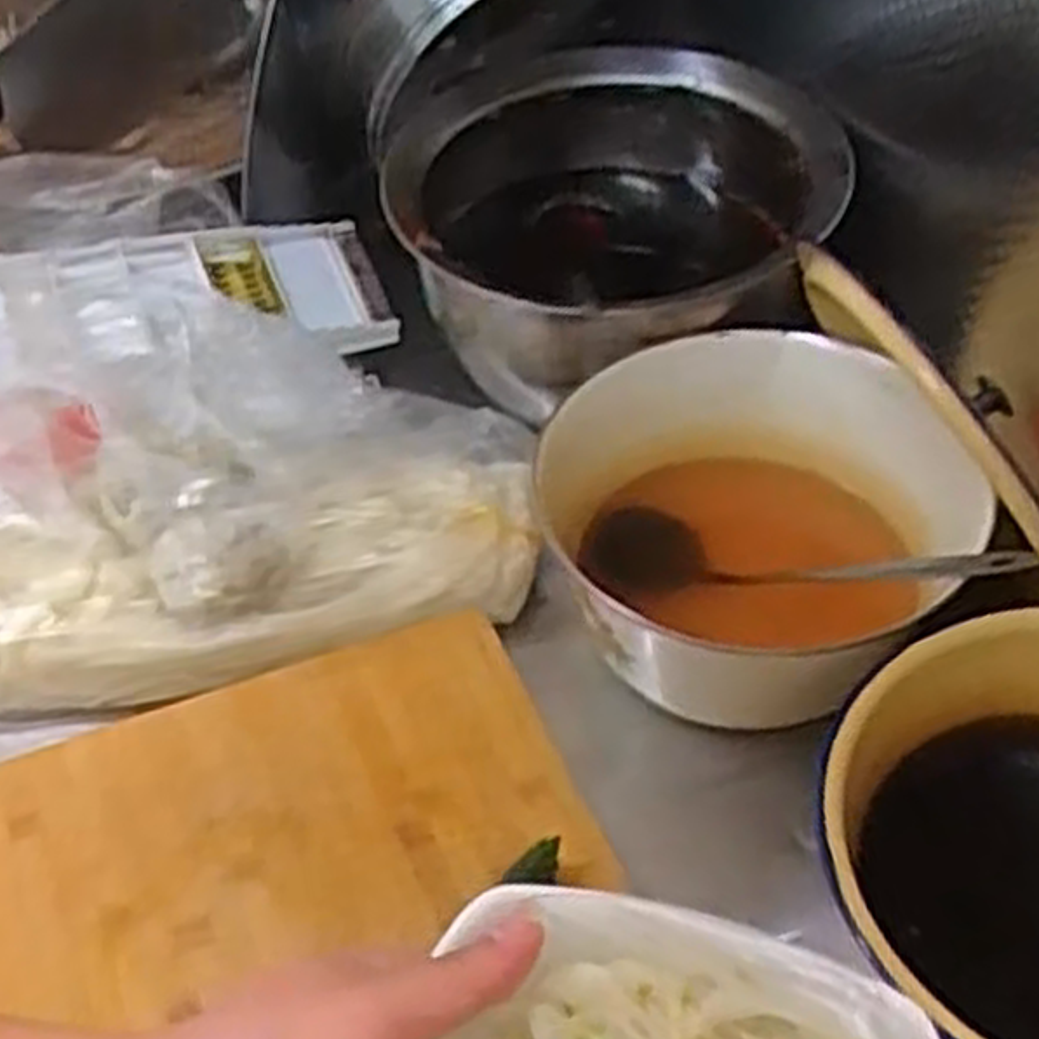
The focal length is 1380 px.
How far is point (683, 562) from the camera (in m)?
0.676
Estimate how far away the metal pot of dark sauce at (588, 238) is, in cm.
83.0
